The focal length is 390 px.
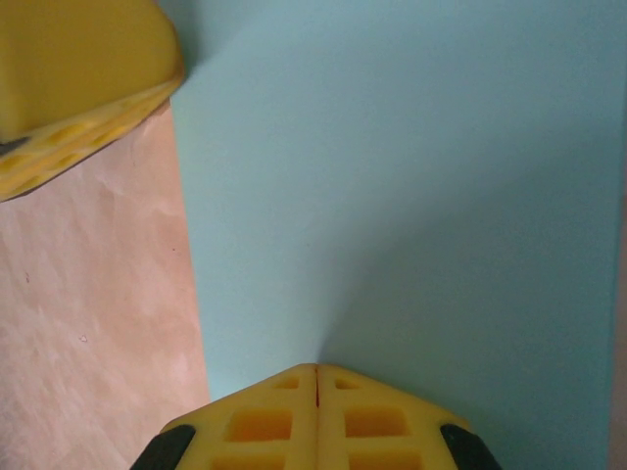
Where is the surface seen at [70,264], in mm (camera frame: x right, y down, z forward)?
(-105, 11, 164)

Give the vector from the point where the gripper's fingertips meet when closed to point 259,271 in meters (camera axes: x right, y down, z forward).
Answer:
(-0.015, -0.027, 0.006)

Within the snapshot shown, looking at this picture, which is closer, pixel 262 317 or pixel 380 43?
pixel 380 43

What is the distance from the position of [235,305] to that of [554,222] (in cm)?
7.8

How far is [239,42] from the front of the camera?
90 millimetres

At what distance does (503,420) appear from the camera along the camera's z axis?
70 millimetres

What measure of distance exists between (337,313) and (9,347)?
248 millimetres

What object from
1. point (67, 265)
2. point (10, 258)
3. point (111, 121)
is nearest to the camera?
point (111, 121)

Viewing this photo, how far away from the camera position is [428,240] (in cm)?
7.2

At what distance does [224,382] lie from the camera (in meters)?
0.116

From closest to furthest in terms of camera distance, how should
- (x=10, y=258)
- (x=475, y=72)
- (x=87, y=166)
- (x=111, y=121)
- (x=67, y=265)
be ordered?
(x=475, y=72) → (x=111, y=121) → (x=87, y=166) → (x=67, y=265) → (x=10, y=258)

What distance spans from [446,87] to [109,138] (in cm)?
8.5

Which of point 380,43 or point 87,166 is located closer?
point 380,43

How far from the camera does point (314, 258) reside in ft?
0.288

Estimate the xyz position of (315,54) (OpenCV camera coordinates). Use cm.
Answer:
(0.0, -3.8, 7.9)

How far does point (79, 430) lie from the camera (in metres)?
0.192

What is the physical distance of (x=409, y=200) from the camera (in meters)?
0.073

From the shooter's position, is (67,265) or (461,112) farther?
(67,265)

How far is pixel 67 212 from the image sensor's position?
6.19 inches

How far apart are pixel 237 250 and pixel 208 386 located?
49 mm

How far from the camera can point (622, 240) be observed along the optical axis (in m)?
0.055

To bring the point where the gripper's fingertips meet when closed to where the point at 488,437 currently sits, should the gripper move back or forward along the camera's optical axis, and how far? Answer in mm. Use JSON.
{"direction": "back", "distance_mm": 21}

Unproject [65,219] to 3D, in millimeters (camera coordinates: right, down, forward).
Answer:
(-103, -8, 159)

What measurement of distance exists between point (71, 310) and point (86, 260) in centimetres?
3.4

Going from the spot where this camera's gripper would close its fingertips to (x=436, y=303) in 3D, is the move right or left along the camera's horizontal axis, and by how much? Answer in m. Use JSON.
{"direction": "right", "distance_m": 0.023}

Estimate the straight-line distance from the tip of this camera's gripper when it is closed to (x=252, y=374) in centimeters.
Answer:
2.3
